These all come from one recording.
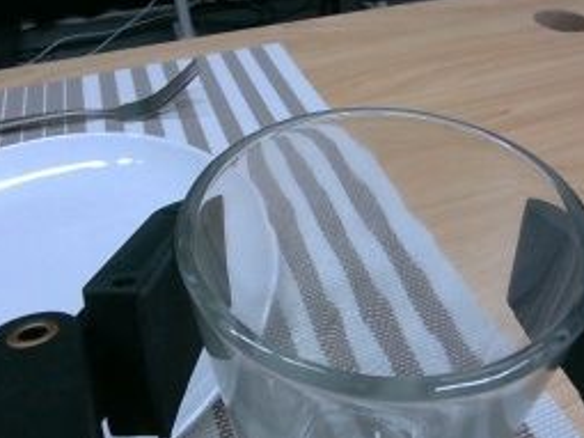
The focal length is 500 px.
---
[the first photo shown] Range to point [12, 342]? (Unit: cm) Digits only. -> 6.8
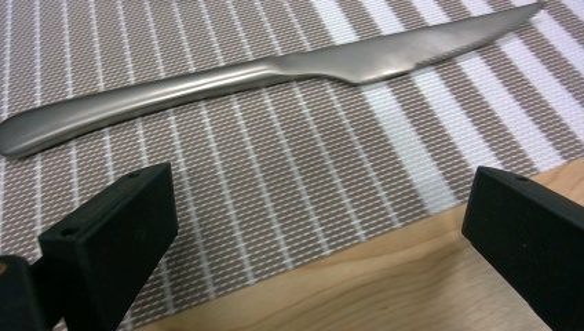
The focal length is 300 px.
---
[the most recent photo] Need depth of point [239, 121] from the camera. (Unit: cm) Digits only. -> 11.9
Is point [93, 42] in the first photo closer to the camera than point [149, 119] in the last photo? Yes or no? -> No.
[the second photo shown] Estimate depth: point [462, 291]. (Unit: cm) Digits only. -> 9.3
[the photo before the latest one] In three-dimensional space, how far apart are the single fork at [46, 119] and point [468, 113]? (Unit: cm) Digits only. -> 26.5
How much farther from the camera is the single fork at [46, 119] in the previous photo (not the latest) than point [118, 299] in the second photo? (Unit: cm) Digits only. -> 25.5
